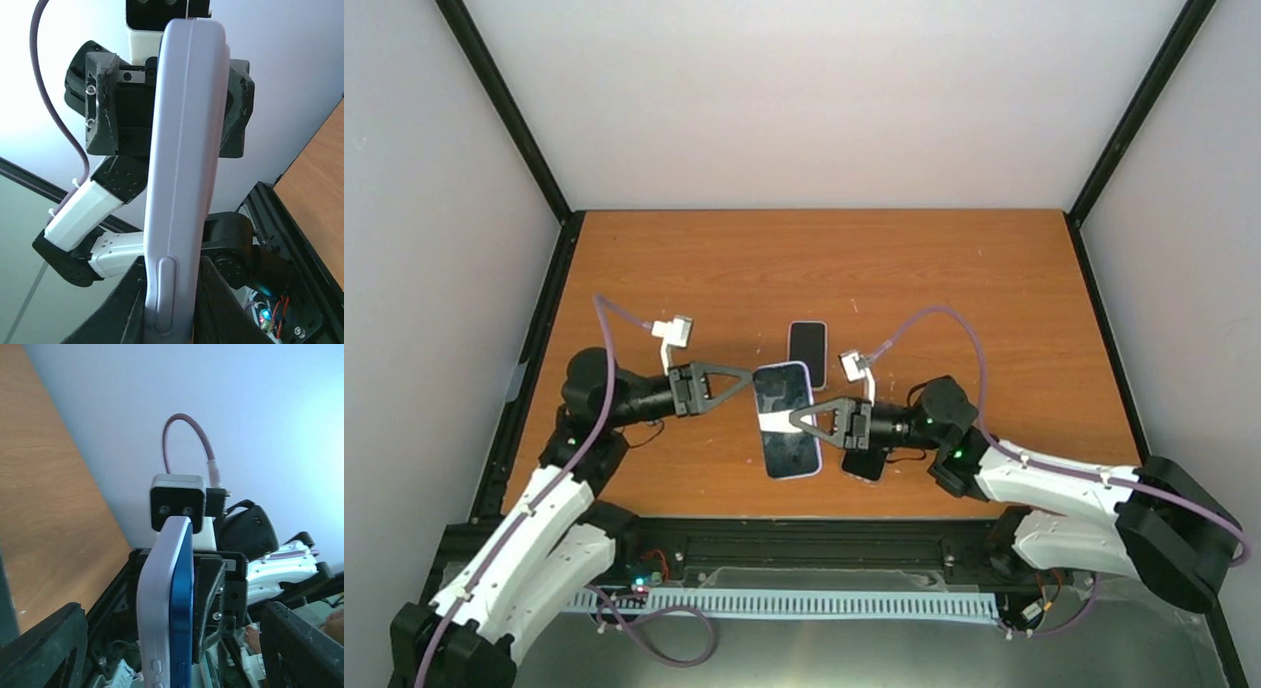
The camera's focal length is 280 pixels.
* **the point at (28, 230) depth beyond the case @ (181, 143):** 80.4 cm
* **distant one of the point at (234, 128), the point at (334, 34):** the point at (334, 34)
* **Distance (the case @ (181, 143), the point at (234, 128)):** 10.3 cm
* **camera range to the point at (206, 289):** 6.8 cm
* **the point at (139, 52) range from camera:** 21.0 cm
